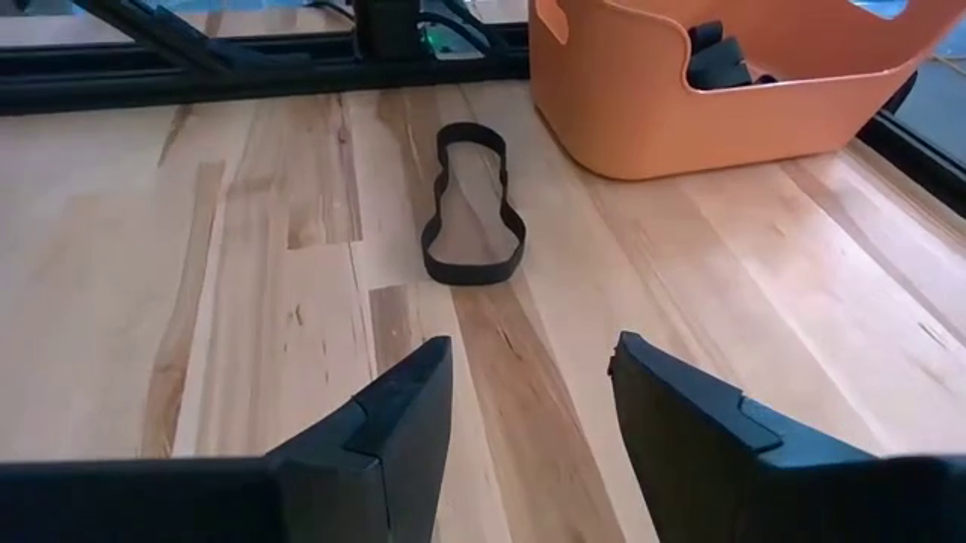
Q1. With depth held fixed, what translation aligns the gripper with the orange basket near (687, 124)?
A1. 11.1 cm to the right; 3.5 cm up.

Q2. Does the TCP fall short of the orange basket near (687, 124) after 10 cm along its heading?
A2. Yes.

